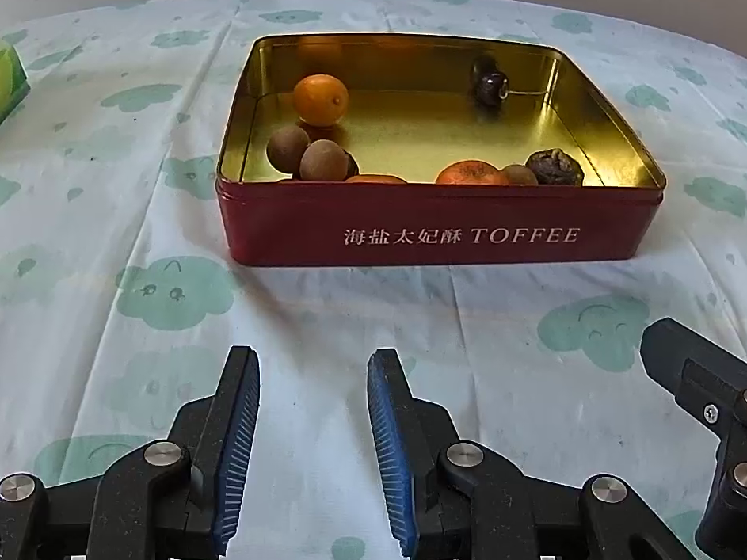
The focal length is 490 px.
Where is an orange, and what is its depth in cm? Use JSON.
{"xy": [318, 97], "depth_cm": 30.9}
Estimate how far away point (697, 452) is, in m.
0.153
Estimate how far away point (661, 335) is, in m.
0.111
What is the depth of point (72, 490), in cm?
7.1
